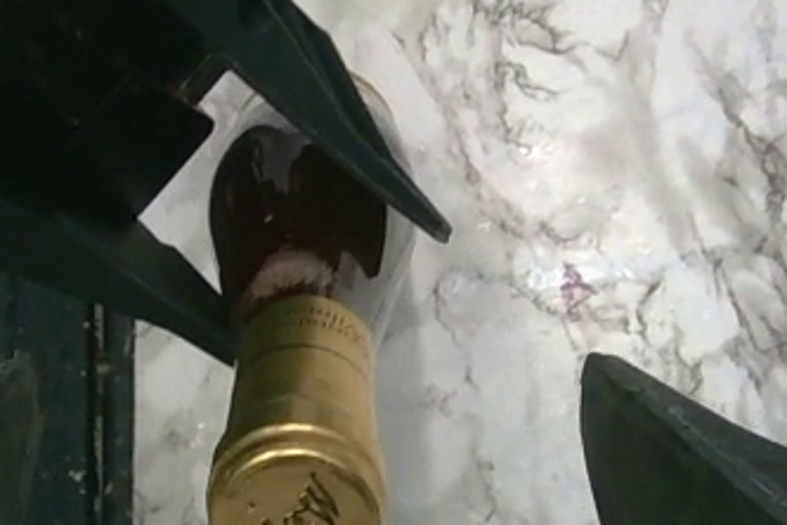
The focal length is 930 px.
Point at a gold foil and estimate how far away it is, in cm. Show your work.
Position in the image: (296, 476)
Endpoints: (218, 446), (379, 446)
Size in the image = 379 − 218 = 161 px
Real size ≈ 2.5 cm
Depth = focal length × real size / size in the image = 930 × 2.5 / 161 = 14.4 cm
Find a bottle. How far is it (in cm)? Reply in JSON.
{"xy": [313, 254], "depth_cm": 21.9}
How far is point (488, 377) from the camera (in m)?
0.41
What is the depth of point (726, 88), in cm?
44.1
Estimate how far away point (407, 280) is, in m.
0.43
